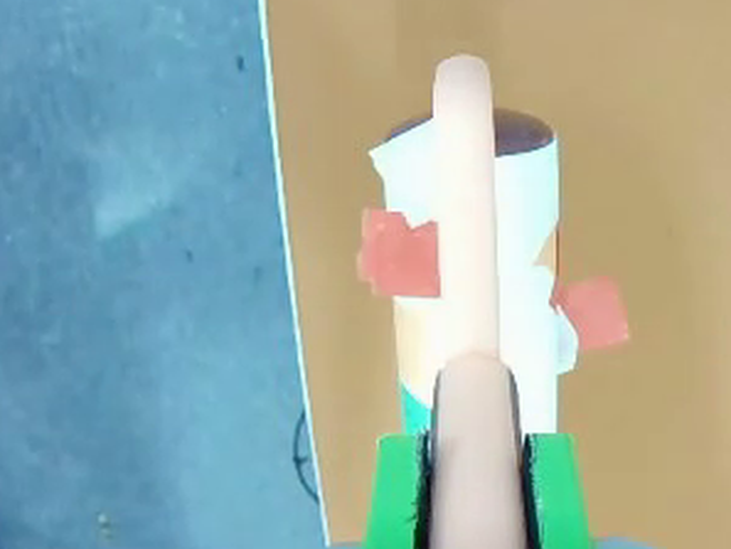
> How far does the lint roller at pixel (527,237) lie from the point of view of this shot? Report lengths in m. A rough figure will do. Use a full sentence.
The picture puts the lint roller at pixel (527,237) at a depth of 0.20 meters.
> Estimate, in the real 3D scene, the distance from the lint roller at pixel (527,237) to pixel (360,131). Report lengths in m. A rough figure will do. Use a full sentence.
The lint roller at pixel (527,237) and pixel (360,131) sit about 0.24 meters from each other.
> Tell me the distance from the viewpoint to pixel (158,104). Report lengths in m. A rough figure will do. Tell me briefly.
In camera coordinates, pixel (158,104) has a depth of 1.39 meters.
